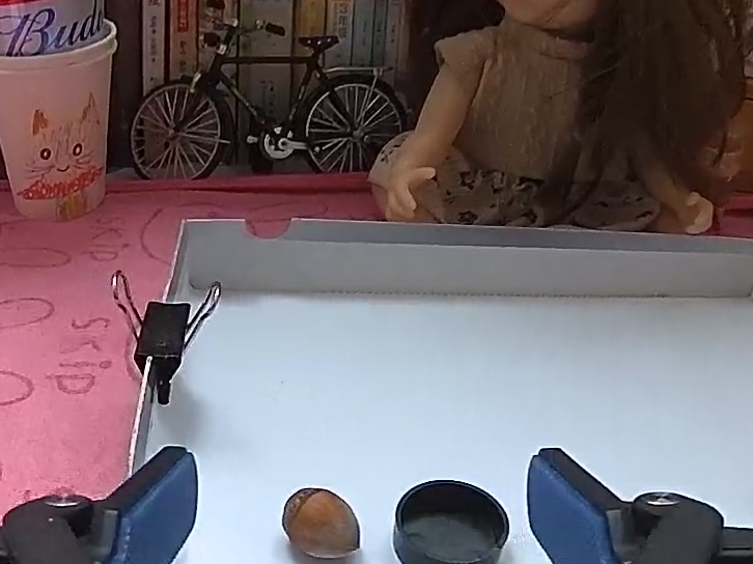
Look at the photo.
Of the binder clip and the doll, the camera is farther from the doll.
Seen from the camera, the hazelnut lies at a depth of 21.0 cm.
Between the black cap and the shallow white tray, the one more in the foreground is the black cap.
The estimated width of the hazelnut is 2.2 cm.
